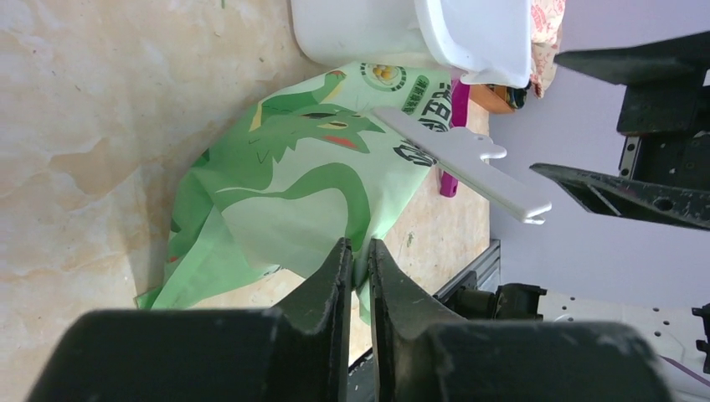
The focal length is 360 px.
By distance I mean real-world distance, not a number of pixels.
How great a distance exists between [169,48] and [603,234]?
2.929 ft

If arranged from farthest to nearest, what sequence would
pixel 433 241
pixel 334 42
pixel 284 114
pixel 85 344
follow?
pixel 433 241, pixel 334 42, pixel 284 114, pixel 85 344

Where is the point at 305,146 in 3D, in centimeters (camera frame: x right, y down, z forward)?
(-3.1, -3.0, 19.9)

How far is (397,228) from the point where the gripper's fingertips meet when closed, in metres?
0.347

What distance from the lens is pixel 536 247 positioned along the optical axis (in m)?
0.884

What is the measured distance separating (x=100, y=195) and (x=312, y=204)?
0.131 metres

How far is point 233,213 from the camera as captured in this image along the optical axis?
189 mm

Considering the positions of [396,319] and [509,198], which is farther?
[509,198]

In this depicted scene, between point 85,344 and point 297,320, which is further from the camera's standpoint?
point 297,320

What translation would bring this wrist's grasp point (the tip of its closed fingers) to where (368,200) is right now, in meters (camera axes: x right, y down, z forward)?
(0.004, -0.020, 0.012)

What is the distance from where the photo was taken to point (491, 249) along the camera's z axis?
871 millimetres

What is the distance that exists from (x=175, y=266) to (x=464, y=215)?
1.901 feet

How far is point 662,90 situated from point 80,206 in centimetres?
38.9

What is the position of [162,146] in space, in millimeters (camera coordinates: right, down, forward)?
(-129, -36, 233)

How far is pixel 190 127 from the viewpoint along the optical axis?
0.816 feet

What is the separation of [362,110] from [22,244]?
0.210 m

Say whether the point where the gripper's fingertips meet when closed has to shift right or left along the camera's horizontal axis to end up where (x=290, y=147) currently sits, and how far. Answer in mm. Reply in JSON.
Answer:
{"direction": "left", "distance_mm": 39}

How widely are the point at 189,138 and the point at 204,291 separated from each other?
4.21 inches

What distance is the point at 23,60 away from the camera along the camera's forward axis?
6.98 inches

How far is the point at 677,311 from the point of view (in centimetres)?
47.7

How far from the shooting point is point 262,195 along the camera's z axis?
0.187 meters

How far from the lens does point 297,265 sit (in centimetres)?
17.7

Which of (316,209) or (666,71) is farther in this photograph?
(666,71)

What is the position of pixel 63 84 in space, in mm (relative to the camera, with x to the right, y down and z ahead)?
(-158, -62, 190)

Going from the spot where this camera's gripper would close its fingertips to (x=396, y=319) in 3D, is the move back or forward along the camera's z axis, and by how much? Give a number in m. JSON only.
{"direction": "back", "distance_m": 0.079}

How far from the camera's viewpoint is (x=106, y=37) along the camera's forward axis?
0.673ft

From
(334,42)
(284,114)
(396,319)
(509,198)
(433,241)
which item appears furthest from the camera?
(433,241)
